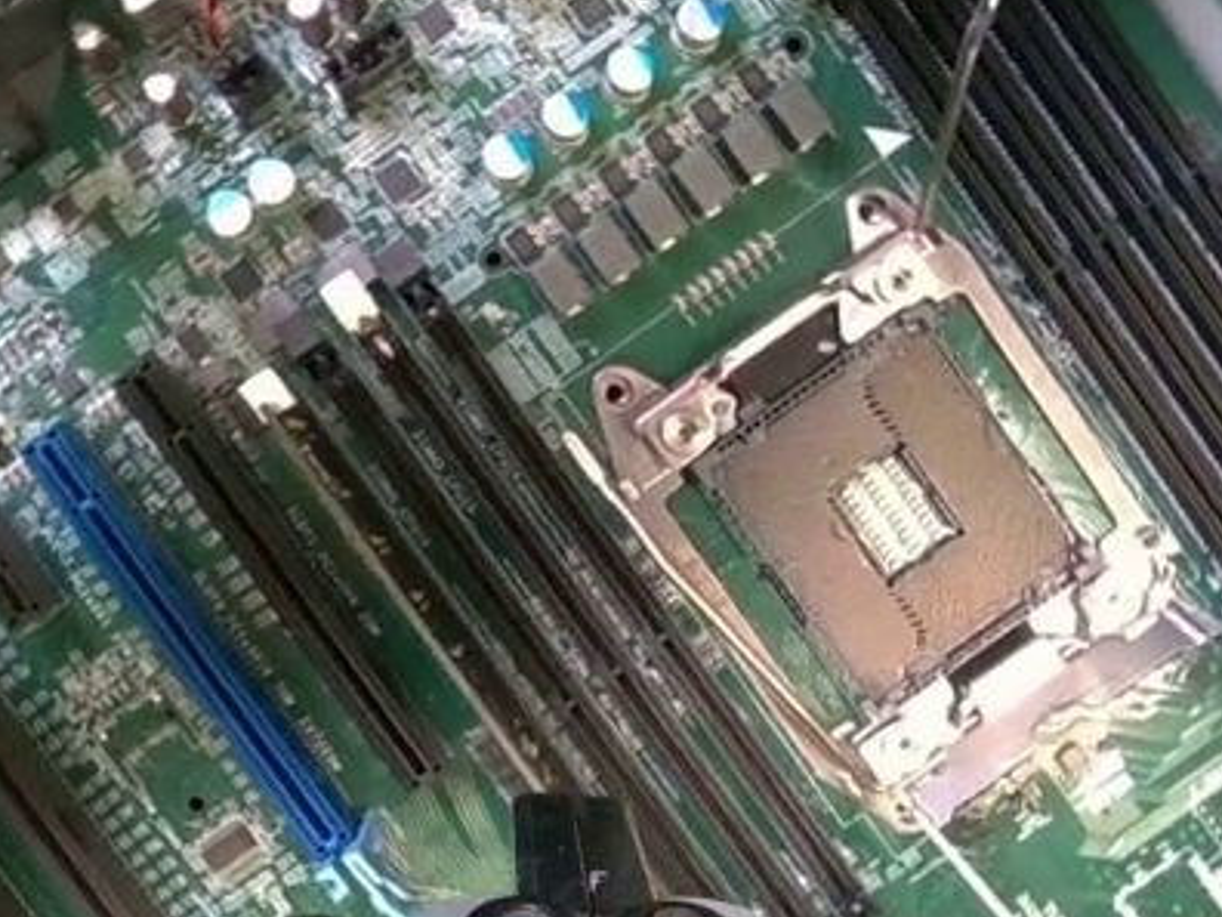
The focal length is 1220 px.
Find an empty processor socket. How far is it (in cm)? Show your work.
Location: (890, 507)
Edges: (804, 386), (986, 643)
Span in pixels = √((986 - 804)² + (643 - 386)²) = 315 px
Real span ≈ 5.8 cm
Depth = focal length · real span / span in pixels = 1220 · 5.8 / 315 = 22.5 cm
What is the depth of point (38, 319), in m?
0.221
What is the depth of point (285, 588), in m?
0.213
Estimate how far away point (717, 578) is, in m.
0.222
